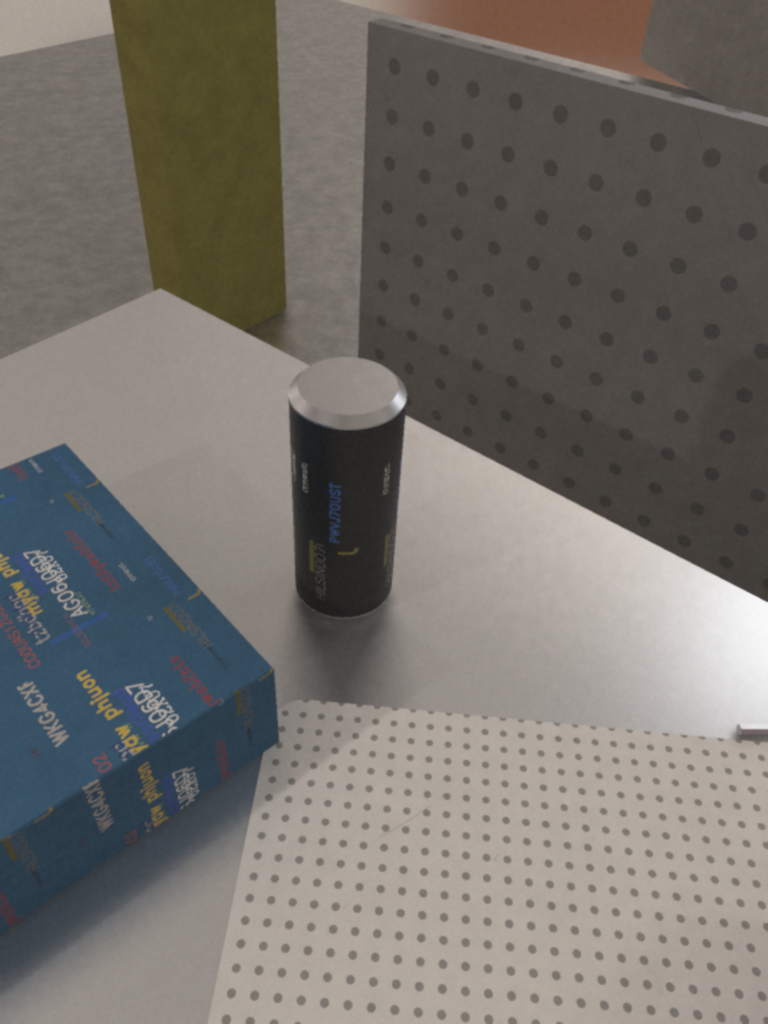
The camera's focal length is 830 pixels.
Input: Depth of the can from the viewer? I need it in millimeters. Leave out the unit.
Output: 375
Input: How wide does the hand have to open to take the can? I need it in millimeters. Leave out the unit.
Output: 51
